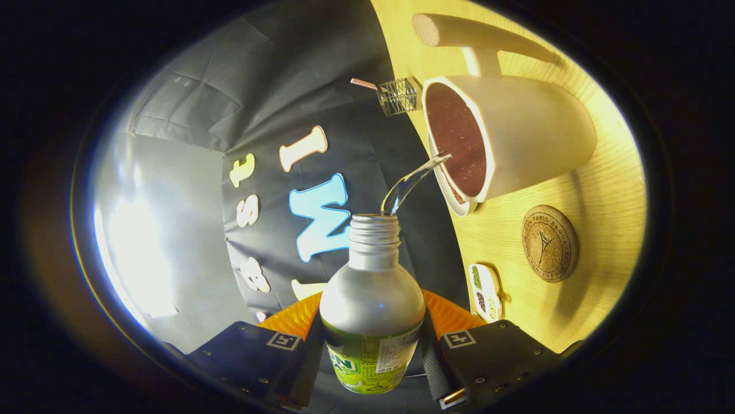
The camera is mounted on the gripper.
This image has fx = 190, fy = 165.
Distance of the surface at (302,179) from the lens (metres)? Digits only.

0.763

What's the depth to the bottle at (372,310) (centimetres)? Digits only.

8.2

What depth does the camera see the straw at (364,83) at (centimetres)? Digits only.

30.2

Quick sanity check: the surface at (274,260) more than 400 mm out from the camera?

Yes.

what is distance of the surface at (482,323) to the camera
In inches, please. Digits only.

2.9

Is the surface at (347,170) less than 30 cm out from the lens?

No.

